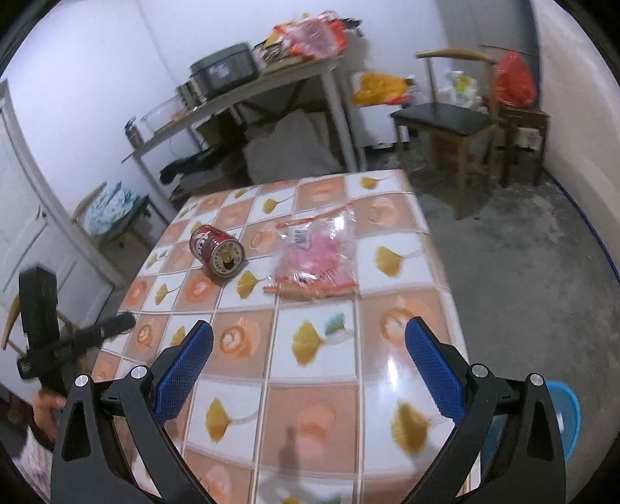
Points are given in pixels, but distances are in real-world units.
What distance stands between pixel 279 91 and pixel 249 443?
1930mm

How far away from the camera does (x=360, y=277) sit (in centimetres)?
28.3

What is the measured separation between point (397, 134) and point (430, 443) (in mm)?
1122

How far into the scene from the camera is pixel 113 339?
33.4 cm

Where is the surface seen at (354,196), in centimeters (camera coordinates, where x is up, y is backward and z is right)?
(10.3, -40.1, 8.3)

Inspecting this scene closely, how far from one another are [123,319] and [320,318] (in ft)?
0.695

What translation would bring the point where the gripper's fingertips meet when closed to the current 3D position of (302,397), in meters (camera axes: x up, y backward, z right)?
(-0.102, -0.076, -0.005)

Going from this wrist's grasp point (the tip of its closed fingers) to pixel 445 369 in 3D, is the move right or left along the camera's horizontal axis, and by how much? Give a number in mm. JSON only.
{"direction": "right", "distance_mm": 48}

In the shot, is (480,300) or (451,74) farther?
(451,74)

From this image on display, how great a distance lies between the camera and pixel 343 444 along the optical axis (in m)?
0.161

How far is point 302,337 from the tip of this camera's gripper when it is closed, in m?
0.135

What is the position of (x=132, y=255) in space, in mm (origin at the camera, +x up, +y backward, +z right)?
(8, -1333, -1206)

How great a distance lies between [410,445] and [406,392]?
0.053 metres

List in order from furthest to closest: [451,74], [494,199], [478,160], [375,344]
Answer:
[451,74]
[478,160]
[494,199]
[375,344]

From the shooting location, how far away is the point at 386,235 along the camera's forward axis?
0.315m

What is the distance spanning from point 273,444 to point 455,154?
1.432 metres

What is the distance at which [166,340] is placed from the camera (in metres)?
0.308

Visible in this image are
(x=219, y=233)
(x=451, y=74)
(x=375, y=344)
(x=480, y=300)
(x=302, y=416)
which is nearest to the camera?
(x=302, y=416)

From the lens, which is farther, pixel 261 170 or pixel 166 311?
pixel 261 170

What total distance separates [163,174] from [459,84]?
2.054 m

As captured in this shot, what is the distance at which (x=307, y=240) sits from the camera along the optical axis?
1.185 ft

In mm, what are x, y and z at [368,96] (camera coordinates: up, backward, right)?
(1147, -1399, 442)

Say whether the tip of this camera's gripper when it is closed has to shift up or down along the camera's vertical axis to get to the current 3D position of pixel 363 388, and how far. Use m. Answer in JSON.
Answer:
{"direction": "down", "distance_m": 0.086}

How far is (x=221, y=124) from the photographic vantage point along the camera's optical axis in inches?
62.48

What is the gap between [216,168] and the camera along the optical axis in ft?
3.805

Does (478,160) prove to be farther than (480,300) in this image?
Yes

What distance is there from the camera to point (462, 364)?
0.067m
